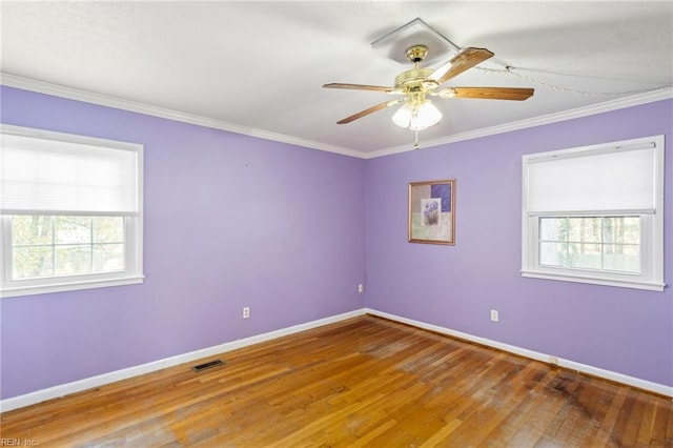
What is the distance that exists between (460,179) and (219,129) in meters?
2.85

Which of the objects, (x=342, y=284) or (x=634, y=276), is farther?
(x=342, y=284)

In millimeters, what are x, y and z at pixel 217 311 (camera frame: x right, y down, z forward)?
(-1280, 942, 3594)

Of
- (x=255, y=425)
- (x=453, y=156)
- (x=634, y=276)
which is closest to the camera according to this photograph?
(x=255, y=425)

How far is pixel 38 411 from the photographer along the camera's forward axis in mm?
2467

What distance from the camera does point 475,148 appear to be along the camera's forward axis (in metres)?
3.93

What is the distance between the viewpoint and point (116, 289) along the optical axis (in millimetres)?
2961

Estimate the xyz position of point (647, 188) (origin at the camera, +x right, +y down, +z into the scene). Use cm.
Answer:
(262, -30, 282)

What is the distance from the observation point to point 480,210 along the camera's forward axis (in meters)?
3.91

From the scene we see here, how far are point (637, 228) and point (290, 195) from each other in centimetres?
349

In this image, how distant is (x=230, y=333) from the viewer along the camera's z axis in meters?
3.69

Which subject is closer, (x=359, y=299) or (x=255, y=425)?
(x=255, y=425)

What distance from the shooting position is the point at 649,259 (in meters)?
2.82

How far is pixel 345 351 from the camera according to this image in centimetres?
365

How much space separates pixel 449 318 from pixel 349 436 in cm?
237

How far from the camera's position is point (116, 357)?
2.94m

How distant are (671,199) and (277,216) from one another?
3.72m

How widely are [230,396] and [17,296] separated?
5.83 ft

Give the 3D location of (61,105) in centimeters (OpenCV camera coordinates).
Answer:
(-222, -95, 270)

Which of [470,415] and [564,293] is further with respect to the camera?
[564,293]

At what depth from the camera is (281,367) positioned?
326 cm

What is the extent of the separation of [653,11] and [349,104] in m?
1.99

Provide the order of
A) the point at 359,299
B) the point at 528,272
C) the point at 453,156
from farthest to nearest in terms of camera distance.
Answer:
the point at 359,299, the point at 453,156, the point at 528,272
